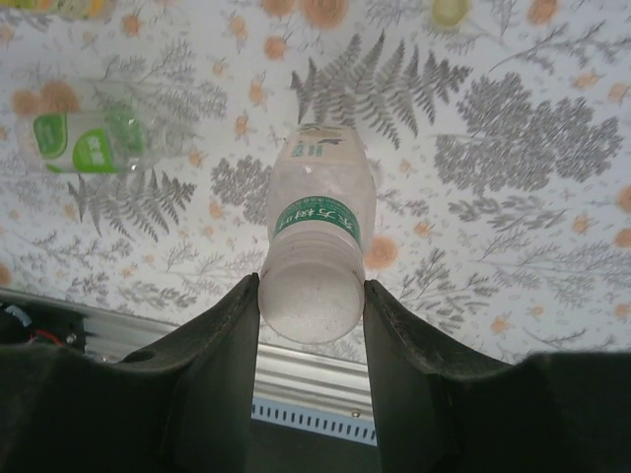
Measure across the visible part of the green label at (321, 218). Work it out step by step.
Actual span ≈ 3.6 cm
Opposite edges: (281, 214), (357, 223)
Span in pixels = √((357 - 281)² + (223 - 214)²) = 77 px
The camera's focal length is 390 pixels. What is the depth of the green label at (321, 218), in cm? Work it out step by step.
Depth = focal length · actual span / span in pixels = 390 · 3.6 / 77 = 18.2 cm
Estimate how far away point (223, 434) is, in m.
0.09
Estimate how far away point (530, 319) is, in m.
0.41
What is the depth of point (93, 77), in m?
0.39
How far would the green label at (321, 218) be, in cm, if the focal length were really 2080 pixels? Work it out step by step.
Depth = focal length · actual span / span in pixels = 2080 · 3.6 / 77 = 97.2 cm
